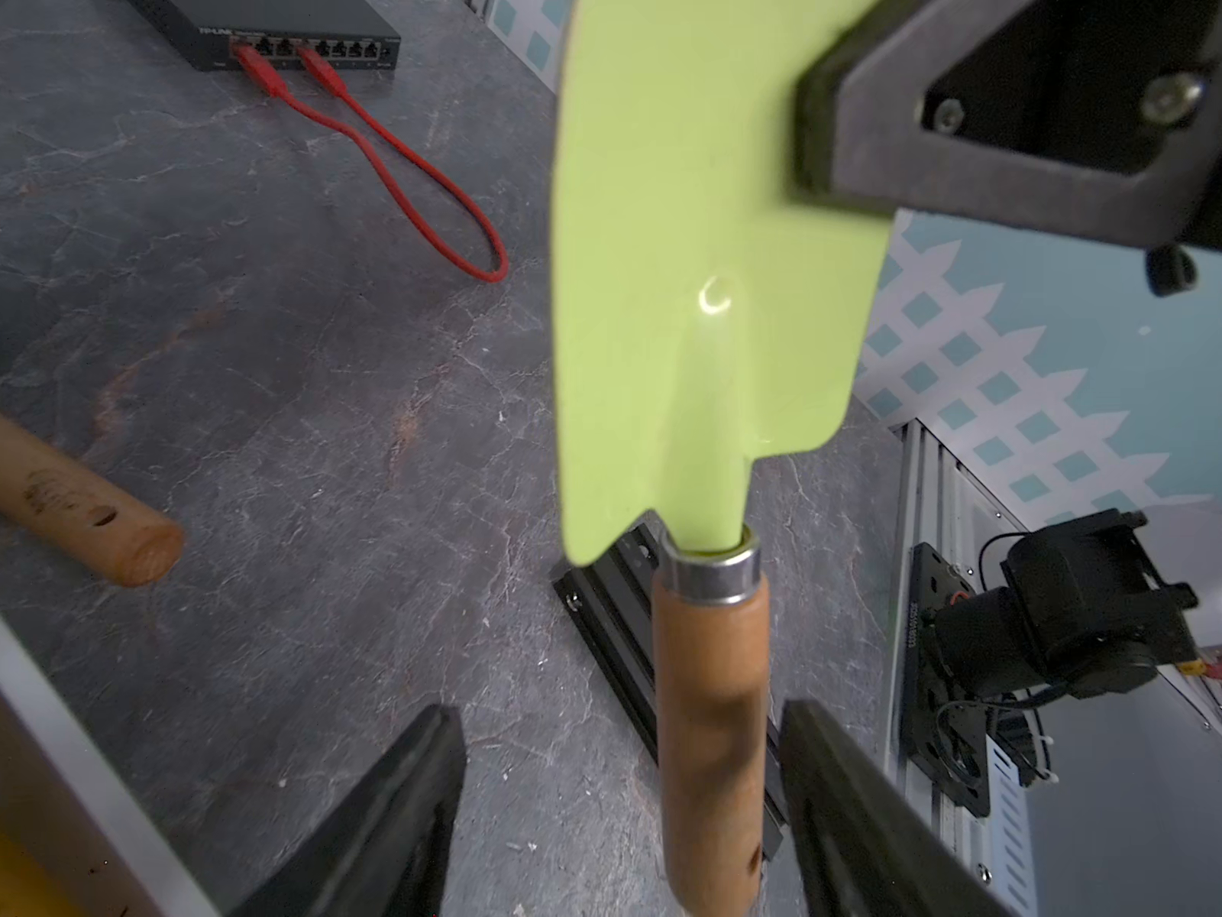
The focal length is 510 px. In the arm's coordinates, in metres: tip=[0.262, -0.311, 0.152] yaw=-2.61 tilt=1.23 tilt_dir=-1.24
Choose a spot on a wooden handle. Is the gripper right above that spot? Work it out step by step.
Wooden handle: at (711, 715)
Going straight down, the gripper lands at: (431, 821)
Gap right in the image ~ 0.011 m
Gap up in the image ~ 0.001 m
Image right, in the arm's axes = (cos(yaw), sin(yaw)) = (cos(-2.61), sin(-2.61)) = (-0.862, -0.507)
Image up, in the arm's axes = (-sin(yaw), cos(yaw)) = (0.507, -0.862)
Move = gap right * image right + gap up * image up = 0.011 * (-0.862, -0.507) + 0.001 * (0.507, -0.862) = (-0.009, -0.006) m
New position = tip + move = (0.262, -0.311) + (-0.009, -0.006) = (0.253, -0.317) m
Distance to move = sqrt((-0.009)**2 + (-0.006)**2) = 0.011 m
Lined up (within 0.02 m)? 0.011 < 0.02, so yes
